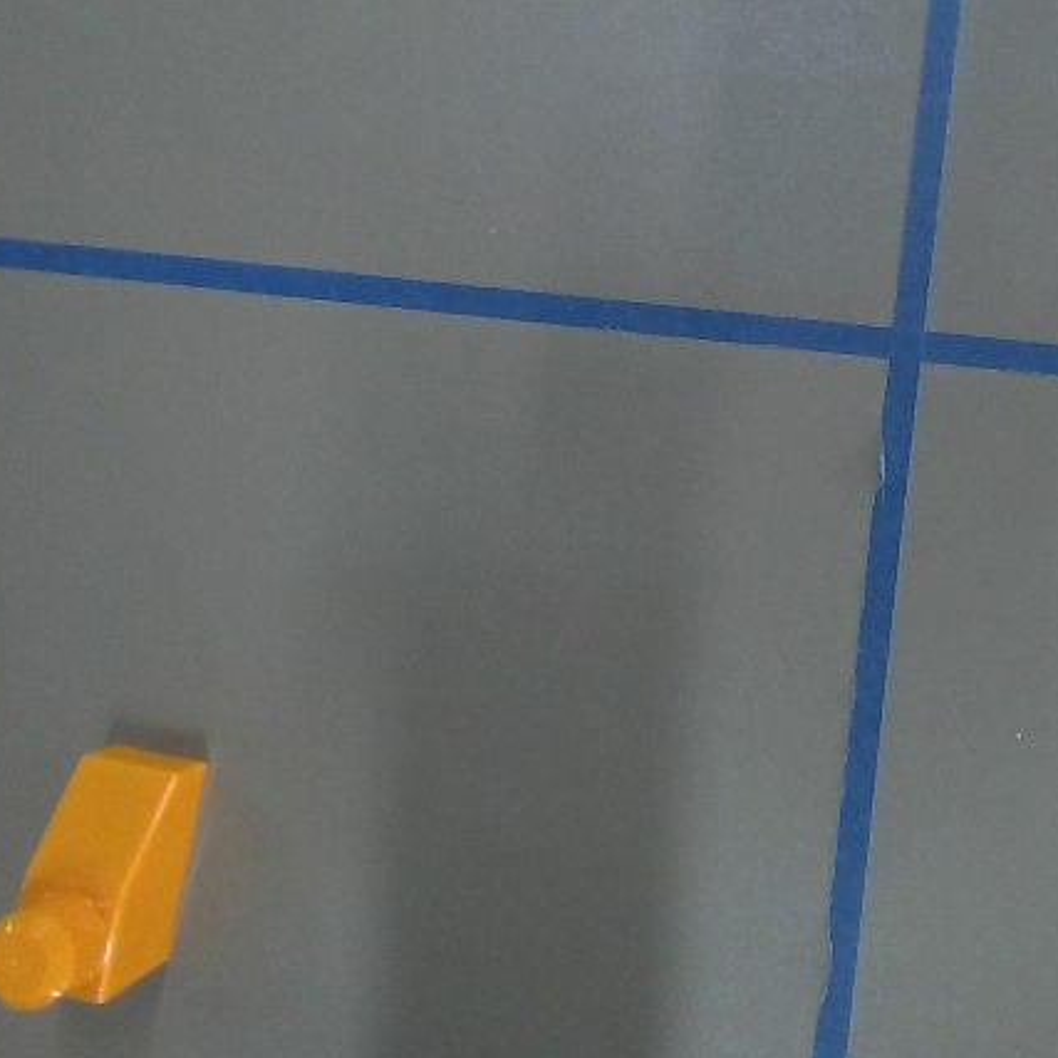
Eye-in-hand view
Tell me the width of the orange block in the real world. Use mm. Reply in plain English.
Around 48 mm, I'd say.
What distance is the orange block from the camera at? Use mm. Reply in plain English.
Roughly 334 mm.
